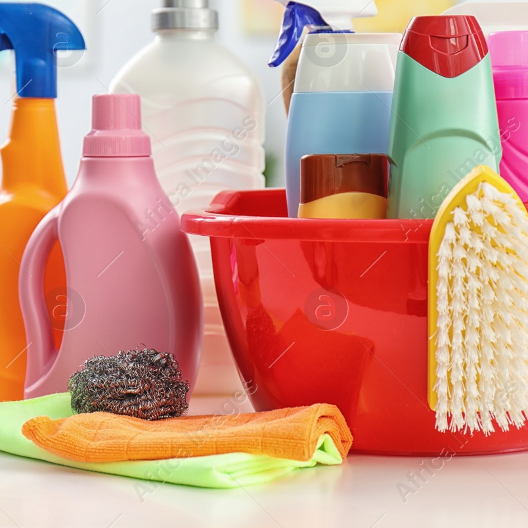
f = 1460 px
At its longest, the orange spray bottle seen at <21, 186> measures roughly 0.29 meters.
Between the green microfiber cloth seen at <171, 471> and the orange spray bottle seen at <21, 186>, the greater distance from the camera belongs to the orange spray bottle.
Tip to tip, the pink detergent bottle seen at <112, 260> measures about 0.20 meters.
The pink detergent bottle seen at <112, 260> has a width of 0.12 meters.
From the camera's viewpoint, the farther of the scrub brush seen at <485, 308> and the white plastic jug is the white plastic jug.
